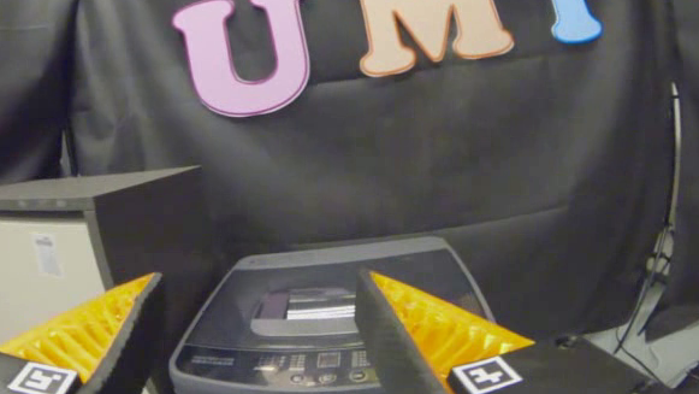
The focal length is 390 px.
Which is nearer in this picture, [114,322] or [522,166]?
[114,322]

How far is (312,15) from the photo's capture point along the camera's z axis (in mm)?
704

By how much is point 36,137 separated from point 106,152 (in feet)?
0.602

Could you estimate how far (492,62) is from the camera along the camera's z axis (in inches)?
28.72

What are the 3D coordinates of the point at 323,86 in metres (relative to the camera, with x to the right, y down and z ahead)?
(-0.048, -0.246, 0.739)

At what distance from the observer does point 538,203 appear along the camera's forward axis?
795 millimetres

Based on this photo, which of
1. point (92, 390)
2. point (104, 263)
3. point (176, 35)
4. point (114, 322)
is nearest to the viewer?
point (92, 390)

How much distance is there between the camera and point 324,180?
782 millimetres

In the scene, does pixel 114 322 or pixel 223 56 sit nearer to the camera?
pixel 114 322

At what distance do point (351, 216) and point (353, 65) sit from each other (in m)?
0.342

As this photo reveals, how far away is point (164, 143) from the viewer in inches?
29.83

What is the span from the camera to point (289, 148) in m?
0.767

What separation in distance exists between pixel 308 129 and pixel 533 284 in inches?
25.68

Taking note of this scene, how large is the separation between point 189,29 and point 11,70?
415 mm

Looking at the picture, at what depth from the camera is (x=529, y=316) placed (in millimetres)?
847

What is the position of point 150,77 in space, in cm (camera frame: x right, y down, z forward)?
(-41.9, -28.3, 72.4)

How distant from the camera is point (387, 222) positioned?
31.65 inches

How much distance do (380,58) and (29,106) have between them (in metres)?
0.760

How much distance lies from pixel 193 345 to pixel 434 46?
71.2 cm

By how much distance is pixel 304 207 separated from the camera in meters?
0.794

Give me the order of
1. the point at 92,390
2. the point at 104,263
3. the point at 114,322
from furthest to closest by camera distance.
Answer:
the point at 104,263, the point at 114,322, the point at 92,390

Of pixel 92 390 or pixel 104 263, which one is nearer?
pixel 92 390

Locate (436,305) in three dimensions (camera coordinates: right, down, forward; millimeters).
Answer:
(30, 43, 129)
